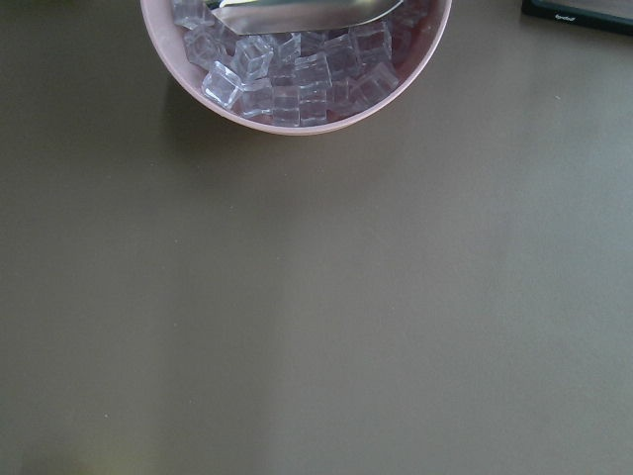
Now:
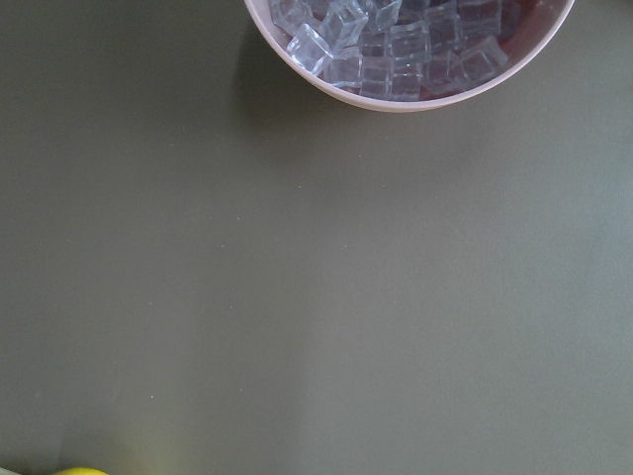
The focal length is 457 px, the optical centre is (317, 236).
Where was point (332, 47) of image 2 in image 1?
[244, 80]
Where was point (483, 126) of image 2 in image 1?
[393, 140]
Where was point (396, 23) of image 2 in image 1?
[299, 55]
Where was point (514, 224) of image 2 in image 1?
[429, 226]
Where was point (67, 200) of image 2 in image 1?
[13, 236]
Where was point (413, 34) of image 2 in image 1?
[316, 64]
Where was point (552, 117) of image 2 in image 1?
[454, 128]
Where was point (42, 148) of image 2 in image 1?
out of view
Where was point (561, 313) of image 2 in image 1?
[478, 304]
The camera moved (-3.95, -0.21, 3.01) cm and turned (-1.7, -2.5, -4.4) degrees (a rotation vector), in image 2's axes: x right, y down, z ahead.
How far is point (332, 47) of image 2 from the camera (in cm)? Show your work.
In image 1: (244, 80)
Lens distortion: small
With the camera's turn undone = (244, 80) rotated by (1.7, 2.5, 4.4) degrees = (276, 61)
Shift in x = 276 - 332 = -56 px
Pixels from centre = 276 - 317 = -41 px
Depth = (focal length * move right - pixels from centre * move ahead) / shift = (457 * (-3.95) - (-41) * 3.01) / (-56) = (-1805.15 - (-123.41)) / (-56) = -1681.74 / (-56) = 30.0 cm
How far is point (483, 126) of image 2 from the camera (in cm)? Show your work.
In image 1: (393, 140)
Lens distortion: small
With the camera's turn undone = (393, 140) rotated by (1.7, 2.5, 4.4) degrees = (422, 132)
Shift in x = 422 - 483 = -61 px
Pixels from centre = 422 - 317 = 105 px
Depth = (focal length * move right - pixels from centre * move ahead) / shift = (457 * (-3.95) - 105 * 3.01) / (-61) = (-1805.15 - 316.05) / (-61) = -2121.2 / (-61) = 34.8 cm
